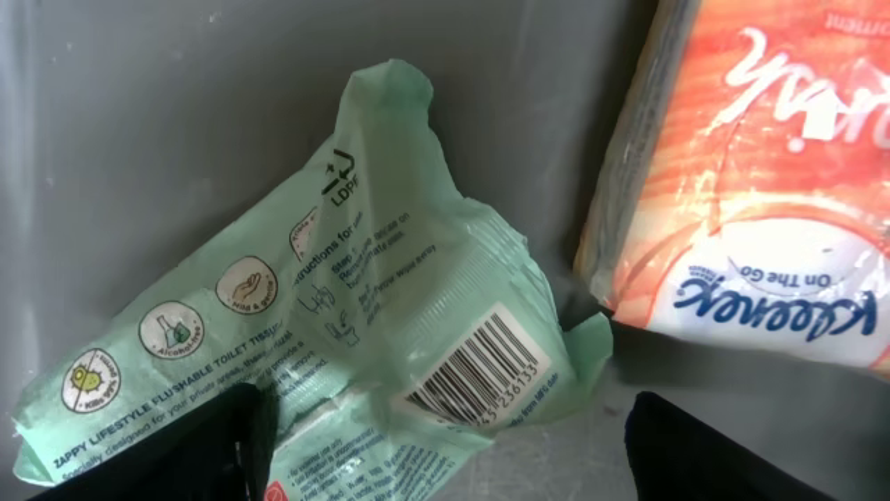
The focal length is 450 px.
Is the light teal packet @ <363, 301> located at a straight-line distance of at most 0.048 meters from the gripper's fingertips?
yes
To reach the white barcode label @ <492, 368>, does the gripper need to move down or up in the image?
up
